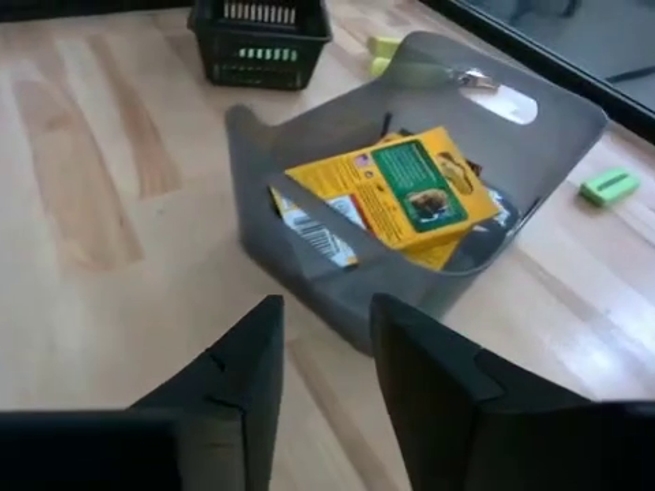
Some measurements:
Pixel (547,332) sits 26 centimetres from the camera.
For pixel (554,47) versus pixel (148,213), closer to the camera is pixel (148,213).
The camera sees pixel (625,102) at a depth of 44 centimetres.
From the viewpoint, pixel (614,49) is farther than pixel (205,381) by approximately 290 centimetres.
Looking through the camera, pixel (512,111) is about 31 centimetres away.
